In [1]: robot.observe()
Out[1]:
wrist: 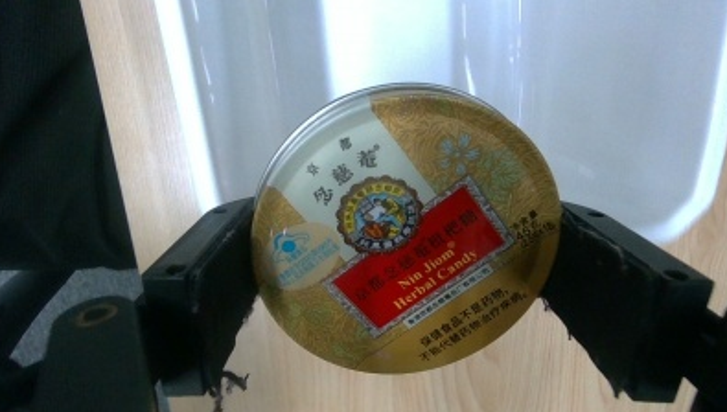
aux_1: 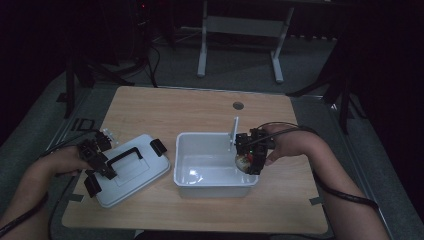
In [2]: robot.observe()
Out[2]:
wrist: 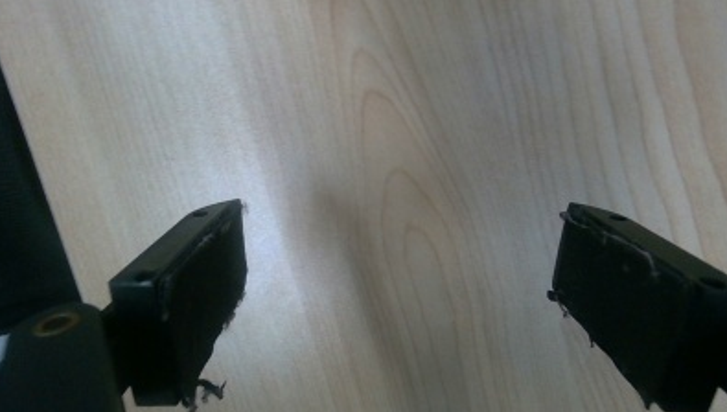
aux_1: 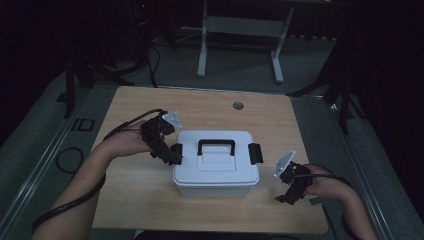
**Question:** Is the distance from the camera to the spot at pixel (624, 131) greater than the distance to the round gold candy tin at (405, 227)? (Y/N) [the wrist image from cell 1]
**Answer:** Y

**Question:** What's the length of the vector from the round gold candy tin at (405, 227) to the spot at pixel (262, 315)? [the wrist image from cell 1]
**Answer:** About 229 millimetres

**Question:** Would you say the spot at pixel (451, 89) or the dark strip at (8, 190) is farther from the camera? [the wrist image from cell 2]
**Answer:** The dark strip at (8, 190)

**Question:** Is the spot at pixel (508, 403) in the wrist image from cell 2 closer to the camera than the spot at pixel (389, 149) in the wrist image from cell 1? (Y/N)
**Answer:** N

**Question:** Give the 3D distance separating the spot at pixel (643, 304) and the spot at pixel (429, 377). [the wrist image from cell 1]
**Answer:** About 274 millimetres

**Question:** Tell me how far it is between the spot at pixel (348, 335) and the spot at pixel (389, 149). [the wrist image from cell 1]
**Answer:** About 44 millimetres

